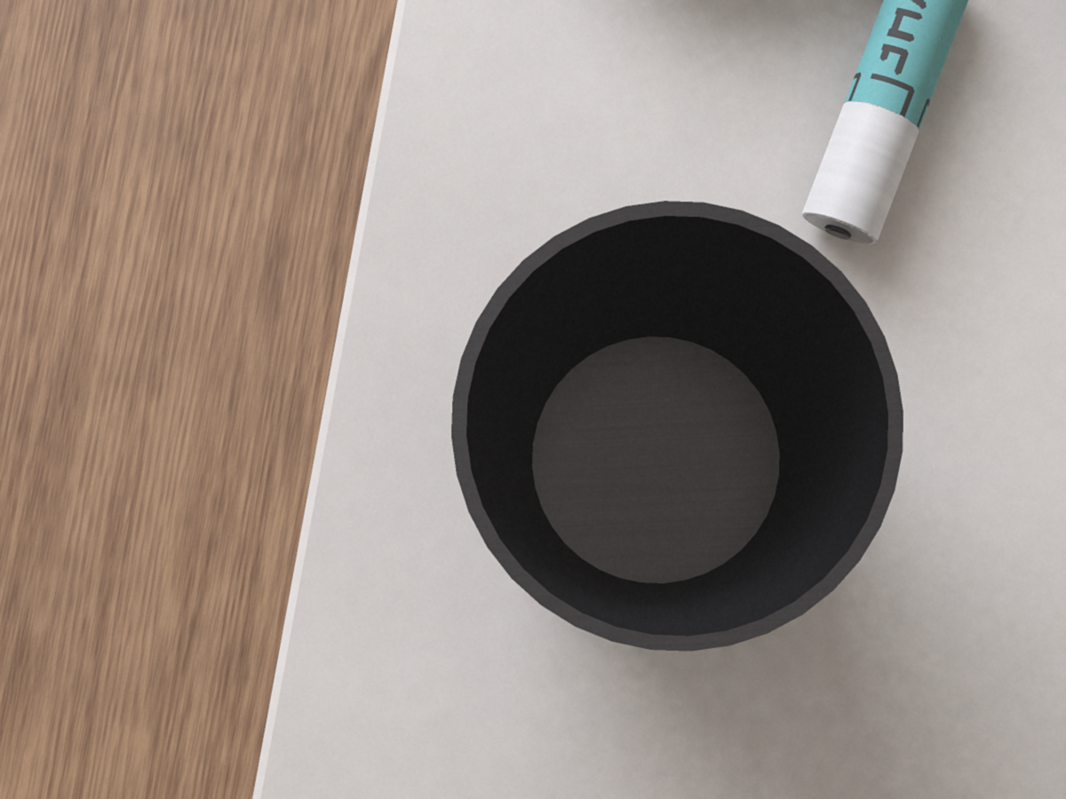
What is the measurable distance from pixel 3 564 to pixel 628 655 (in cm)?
95.1

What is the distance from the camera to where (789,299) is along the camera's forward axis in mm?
572

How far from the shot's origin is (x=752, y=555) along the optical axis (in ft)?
2.011

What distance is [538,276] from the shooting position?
553mm

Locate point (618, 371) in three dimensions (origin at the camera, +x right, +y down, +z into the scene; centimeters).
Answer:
(2.0, -0.6, 63.2)

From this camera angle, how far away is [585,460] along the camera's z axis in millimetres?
630

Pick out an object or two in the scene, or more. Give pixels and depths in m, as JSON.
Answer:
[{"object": "battery", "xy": [882, 117], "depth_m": 0.624}]

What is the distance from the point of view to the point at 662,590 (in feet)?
2.011

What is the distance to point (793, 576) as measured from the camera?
0.562 m

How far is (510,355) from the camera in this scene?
0.574 metres

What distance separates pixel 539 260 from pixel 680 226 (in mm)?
30

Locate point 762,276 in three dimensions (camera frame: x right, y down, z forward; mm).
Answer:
(47, -25, 570)

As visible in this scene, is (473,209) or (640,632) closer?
(640,632)

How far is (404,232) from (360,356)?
31 millimetres

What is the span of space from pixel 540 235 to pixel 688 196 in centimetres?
3.6

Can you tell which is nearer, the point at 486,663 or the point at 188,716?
the point at 486,663

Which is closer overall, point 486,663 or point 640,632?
point 640,632

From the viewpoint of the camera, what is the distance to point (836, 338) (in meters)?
0.564
